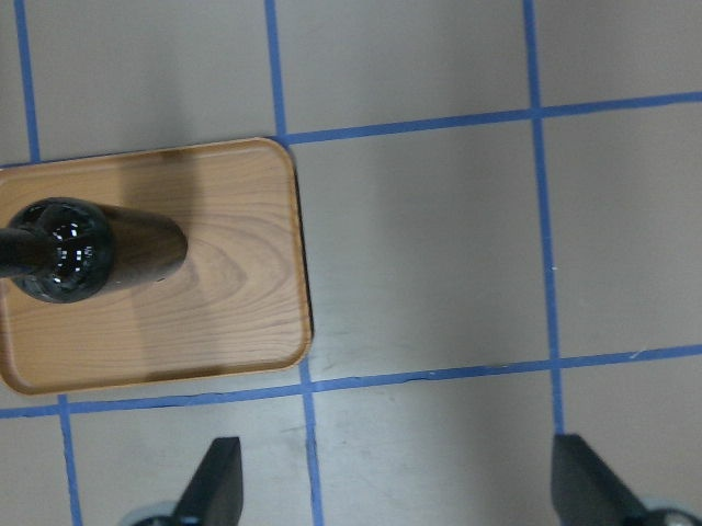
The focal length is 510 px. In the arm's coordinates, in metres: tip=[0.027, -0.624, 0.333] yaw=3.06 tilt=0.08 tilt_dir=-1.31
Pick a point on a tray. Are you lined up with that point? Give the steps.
Tray: at (221, 319)
Going straight down, the gripper lands at: (376, 312)
Error right in the picture ≈ -0.151 m
Error up in the picture ≈ -0.005 m
Picture right, in the arm's axes = (cos(yaw), sin(yaw)) = (cos(3.06), sin(3.06)) = (-0.997, 0.082)
Picture up, in the arm's axes = (-sin(yaw), cos(yaw)) = (-0.082, -0.997)
Move = error right × picture right + error up × picture up = -0.151 × (-0.997, 0.082) + (-0.005) × (-0.082, -0.997) = (0.151, -0.007) m
Target = tip + move = (0.027, -0.624) + (0.151, -0.007) = (0.178, -0.631) m
Length of the move = √(0.151² + (-0.007)²) = 0.151 m
Lined up (within 0.02 m)? 0.151 ≥ 0.02, so no
